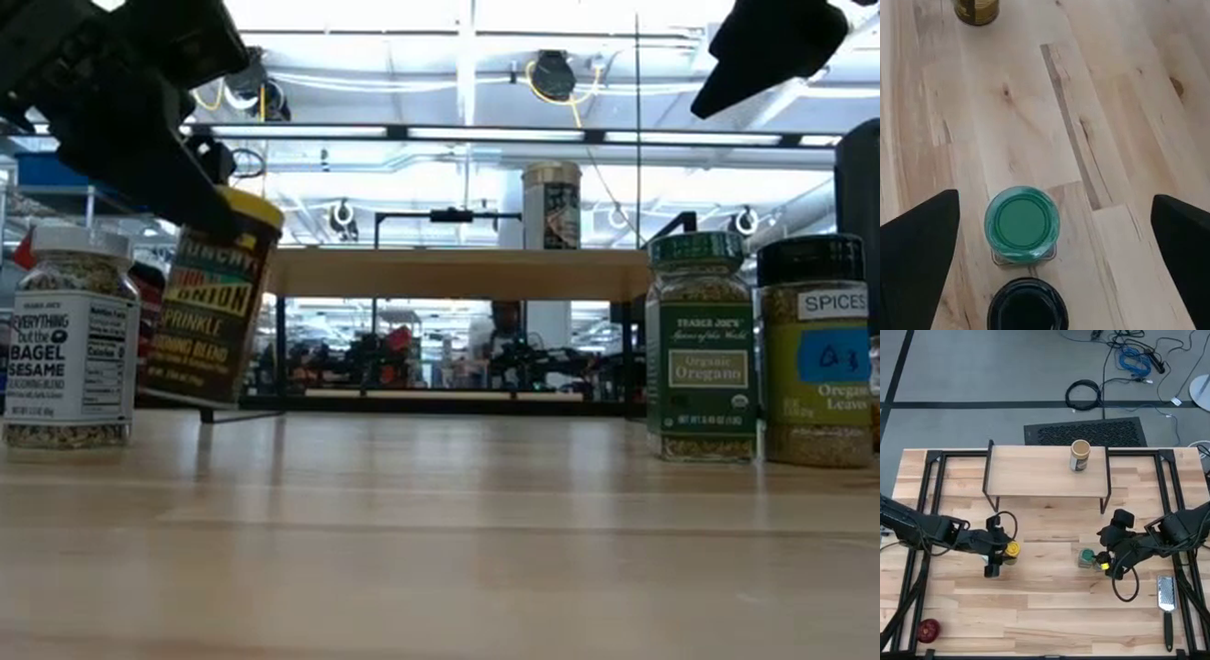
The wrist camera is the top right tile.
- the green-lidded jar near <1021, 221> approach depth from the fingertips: 7.1 centimetres
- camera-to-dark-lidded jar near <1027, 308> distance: 17.8 centimetres
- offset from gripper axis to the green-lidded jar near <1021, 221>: 1.4 centimetres to the left, 5.1 centimetres down
